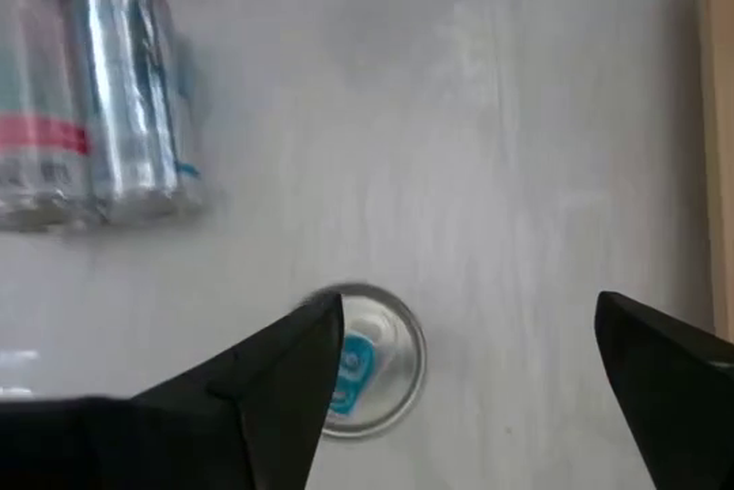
[request] Compute the left/right, up/down and forward/back components of the move to the standing silver can near (362, 377), in the hand frame. (in inches)
[reply] left 1.3 inches, then down 1.3 inches, then forward 0.9 inches
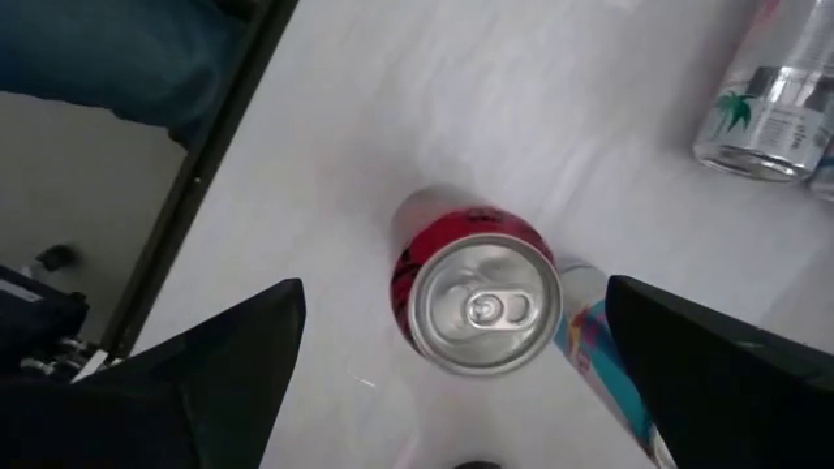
[request] Compute the left/right, up/down and forward/back components of the move to the silver palm-print can near (778, 97), in the hand frame. (in inches)
[reply] right 7.0 inches, then up 1.8 inches, then forward 5.3 inches
